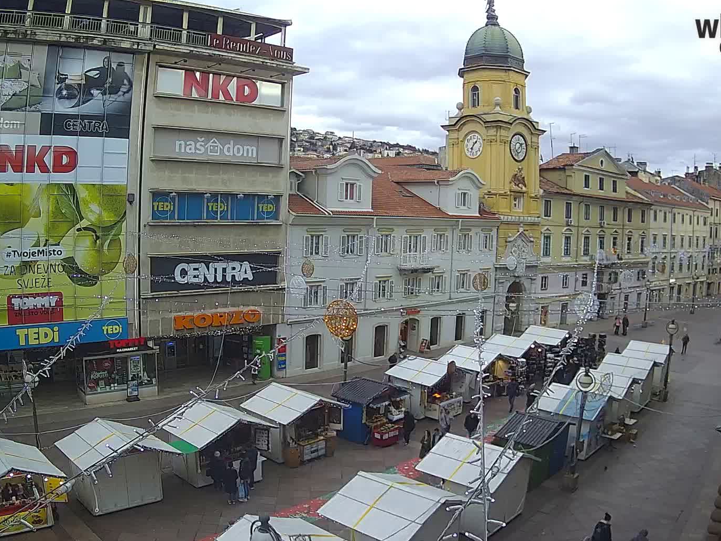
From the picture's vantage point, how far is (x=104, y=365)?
2944 cm

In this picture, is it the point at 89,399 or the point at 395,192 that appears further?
the point at 395,192

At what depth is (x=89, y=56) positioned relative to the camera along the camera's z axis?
28.4 m

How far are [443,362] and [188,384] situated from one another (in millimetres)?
11851

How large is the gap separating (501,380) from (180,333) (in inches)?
577

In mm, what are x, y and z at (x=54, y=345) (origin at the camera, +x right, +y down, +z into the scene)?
(-12460, 3066, 28498)

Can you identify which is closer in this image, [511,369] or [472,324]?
[511,369]

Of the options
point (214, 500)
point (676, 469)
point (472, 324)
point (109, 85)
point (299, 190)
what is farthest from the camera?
point (472, 324)

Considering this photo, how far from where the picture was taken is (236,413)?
21532 millimetres

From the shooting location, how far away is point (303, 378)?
3432 cm

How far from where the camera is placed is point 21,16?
28.3m

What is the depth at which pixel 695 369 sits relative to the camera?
3971cm

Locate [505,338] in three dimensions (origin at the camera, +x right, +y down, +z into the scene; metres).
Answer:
(6.81, 3.21, 33.65)

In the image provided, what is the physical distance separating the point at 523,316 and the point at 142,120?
30226 mm

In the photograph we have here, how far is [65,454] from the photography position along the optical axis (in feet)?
64.2

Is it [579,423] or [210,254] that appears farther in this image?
[210,254]

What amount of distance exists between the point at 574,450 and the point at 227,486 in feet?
35.1

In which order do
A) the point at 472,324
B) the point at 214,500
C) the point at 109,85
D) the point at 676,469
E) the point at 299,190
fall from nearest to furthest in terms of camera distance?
the point at 214,500 → the point at 676,469 → the point at 109,85 → the point at 299,190 → the point at 472,324

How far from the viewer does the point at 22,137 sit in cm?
2729

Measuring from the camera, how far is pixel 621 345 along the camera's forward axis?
4520 cm

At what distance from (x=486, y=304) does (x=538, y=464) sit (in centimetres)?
2553

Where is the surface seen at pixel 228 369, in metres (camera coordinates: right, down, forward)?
(-6.52, 4.89, 34.95)

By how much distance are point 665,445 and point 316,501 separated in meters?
13.7
